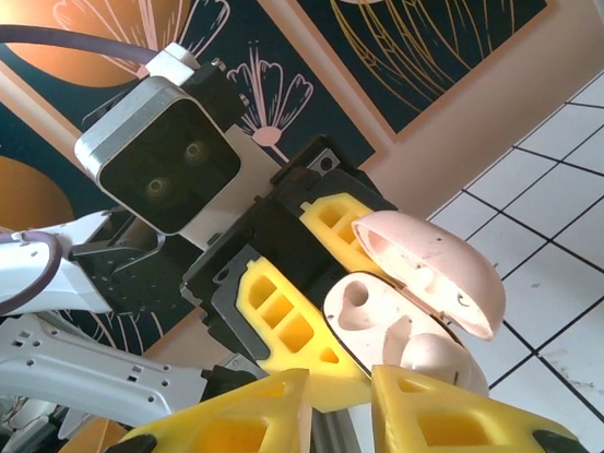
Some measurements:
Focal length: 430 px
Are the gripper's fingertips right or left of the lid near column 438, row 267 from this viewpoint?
left

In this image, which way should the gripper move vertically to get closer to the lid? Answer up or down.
up

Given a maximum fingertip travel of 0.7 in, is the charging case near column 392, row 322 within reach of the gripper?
no

